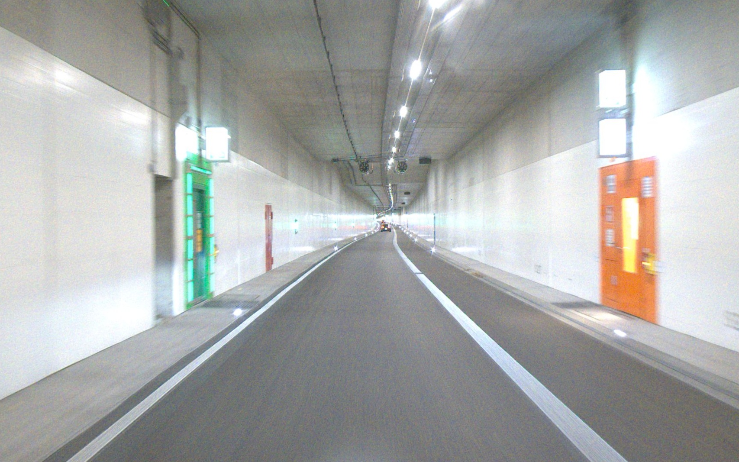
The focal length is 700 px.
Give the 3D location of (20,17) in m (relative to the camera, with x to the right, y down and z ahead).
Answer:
(-3.10, -1.82, 6.25)

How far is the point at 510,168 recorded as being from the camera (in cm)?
2167

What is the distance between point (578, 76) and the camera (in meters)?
14.6

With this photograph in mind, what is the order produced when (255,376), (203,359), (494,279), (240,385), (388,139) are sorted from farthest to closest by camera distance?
(388,139)
(494,279)
(203,359)
(255,376)
(240,385)

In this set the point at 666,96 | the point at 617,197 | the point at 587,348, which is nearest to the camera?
the point at 587,348

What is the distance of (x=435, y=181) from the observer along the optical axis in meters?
51.1

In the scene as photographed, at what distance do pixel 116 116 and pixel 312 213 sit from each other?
2807cm

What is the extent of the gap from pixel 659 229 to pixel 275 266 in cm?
1447

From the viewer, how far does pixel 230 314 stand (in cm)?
1186

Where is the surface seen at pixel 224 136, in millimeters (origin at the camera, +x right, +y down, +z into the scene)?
(-2684, -1666, 12899)

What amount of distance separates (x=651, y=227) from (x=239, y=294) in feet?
27.5

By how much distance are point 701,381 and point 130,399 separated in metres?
5.52

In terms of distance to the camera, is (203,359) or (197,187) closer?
(203,359)

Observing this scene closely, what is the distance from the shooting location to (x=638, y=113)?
37.2 ft

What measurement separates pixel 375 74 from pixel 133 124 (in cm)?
877

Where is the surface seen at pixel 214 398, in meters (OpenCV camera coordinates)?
(-1.39, 1.43, 6.32)

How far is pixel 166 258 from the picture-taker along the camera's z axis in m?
11.4

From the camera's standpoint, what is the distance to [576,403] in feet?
20.7

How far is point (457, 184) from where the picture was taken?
35.7 meters

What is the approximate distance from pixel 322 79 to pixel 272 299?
5.88m

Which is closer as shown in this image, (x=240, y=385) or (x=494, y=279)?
(x=240, y=385)

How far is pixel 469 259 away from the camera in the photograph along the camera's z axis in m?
30.0

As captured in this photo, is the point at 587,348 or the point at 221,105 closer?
the point at 587,348
